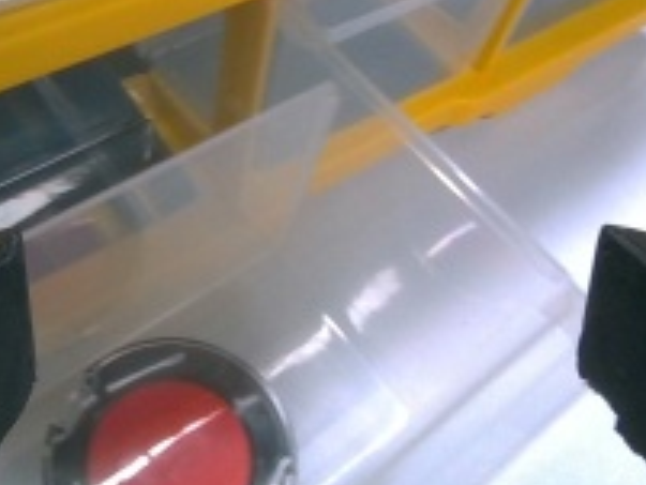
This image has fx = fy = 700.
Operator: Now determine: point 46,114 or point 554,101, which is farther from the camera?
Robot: Measured from the camera, the farther of point 46,114 and point 554,101 is point 554,101.
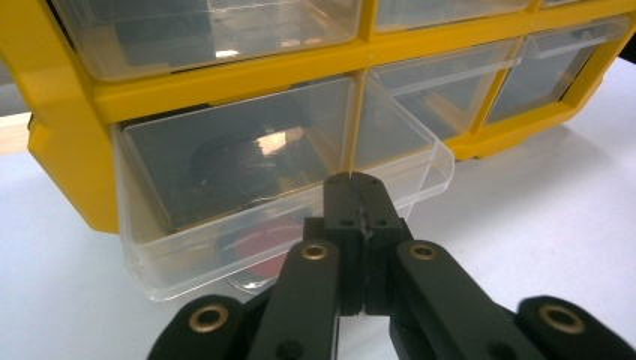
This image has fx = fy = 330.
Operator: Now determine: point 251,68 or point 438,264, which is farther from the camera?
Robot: Measured from the camera, the farther of point 251,68 and point 438,264 is point 251,68.
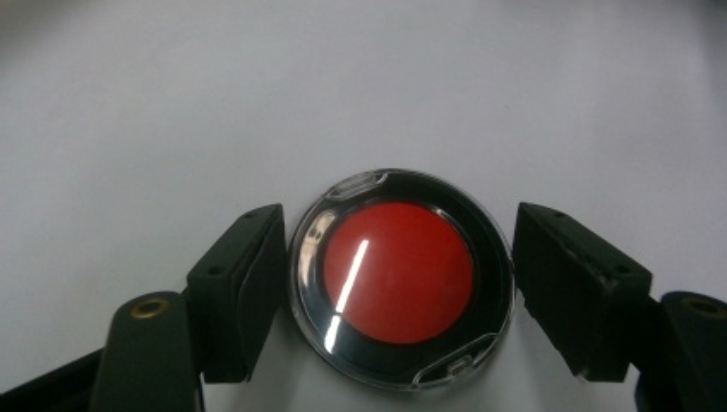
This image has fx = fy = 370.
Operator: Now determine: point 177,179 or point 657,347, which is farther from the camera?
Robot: Measured from the camera, the farther of point 177,179 and point 657,347 is point 177,179.
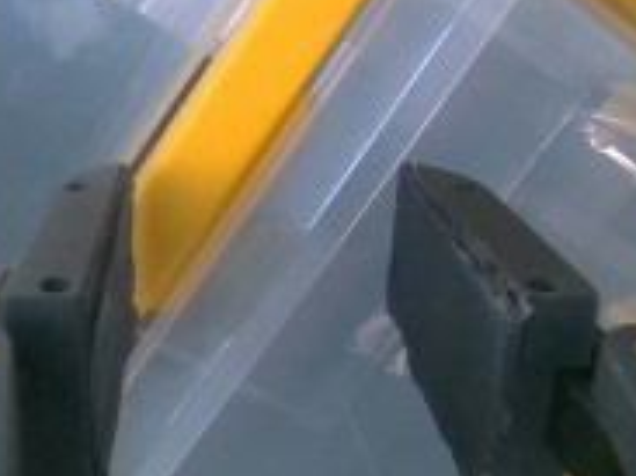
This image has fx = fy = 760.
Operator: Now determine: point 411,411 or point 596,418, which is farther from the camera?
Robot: Measured from the camera, the farther of point 411,411 and point 596,418 is point 411,411.
